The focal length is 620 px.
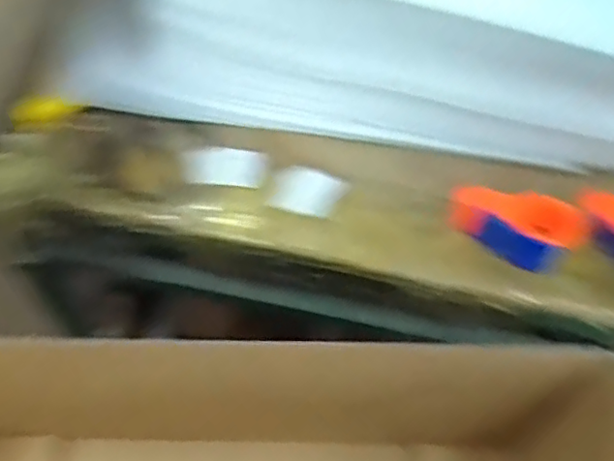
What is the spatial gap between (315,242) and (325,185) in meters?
0.142

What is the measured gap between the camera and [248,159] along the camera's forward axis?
3.118ft

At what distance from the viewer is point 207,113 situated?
3.351 ft

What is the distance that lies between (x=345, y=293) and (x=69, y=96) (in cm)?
56.8

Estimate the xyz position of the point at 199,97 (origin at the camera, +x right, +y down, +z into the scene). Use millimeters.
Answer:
(-173, -215, 1011)

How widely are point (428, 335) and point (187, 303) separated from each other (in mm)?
456

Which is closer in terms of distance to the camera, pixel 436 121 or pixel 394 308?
pixel 394 308

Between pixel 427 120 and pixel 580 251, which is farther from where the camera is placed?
pixel 427 120

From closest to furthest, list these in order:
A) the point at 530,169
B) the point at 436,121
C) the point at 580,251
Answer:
the point at 580,251 < the point at 530,169 < the point at 436,121

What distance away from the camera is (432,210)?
911 mm

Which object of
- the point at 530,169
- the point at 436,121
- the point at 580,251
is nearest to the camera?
the point at 580,251

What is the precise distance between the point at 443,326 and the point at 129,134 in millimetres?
582

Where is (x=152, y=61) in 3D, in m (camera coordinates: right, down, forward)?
(-0.244, -0.267, 0.987)

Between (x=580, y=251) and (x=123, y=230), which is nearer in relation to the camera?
(x=580, y=251)

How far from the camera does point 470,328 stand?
3.088 ft

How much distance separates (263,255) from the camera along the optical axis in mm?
923

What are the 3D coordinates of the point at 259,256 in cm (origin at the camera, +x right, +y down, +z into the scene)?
(-7.1, 3.8, 93.2)

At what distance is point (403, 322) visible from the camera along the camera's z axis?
3.203ft

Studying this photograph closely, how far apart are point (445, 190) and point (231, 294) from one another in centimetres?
39.8

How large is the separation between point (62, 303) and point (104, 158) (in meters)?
0.409

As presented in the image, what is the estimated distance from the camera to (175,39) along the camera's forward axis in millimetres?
975

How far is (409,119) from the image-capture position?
44.11 inches

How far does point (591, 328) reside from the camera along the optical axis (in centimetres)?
84.8
